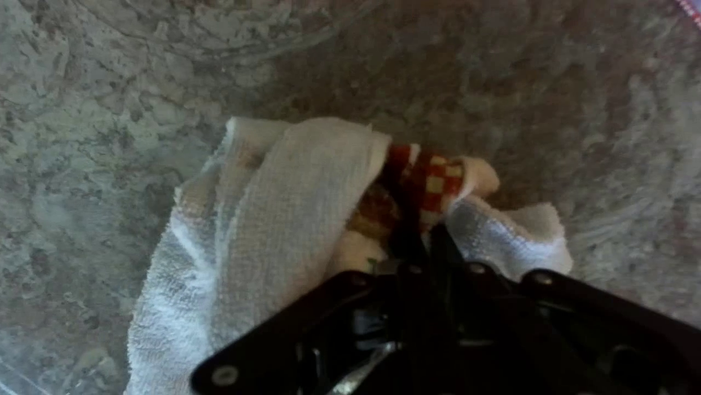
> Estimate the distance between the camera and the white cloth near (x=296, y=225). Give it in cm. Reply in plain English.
Relative to the camera, the white cloth near (x=296, y=225) sits at a depth of 12.9 centimeters.
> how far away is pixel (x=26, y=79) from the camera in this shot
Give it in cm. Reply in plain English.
Pixel (x=26, y=79) lies at roughly 19.0 centimeters from the camera.
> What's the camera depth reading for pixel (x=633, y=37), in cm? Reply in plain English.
The distance between the lens and pixel (x=633, y=37) is 15.0 centimeters.
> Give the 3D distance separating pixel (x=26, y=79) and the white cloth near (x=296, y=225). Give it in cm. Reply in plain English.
The direct distance between pixel (x=26, y=79) and the white cloth near (x=296, y=225) works out to 16.3 centimeters.
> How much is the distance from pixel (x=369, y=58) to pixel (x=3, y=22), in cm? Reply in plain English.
The vector from pixel (x=369, y=58) to pixel (x=3, y=22) has a length of 16.9 centimeters.
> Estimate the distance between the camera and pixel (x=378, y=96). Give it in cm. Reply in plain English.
From the lens, pixel (x=378, y=96) is about 17.1 centimeters away.
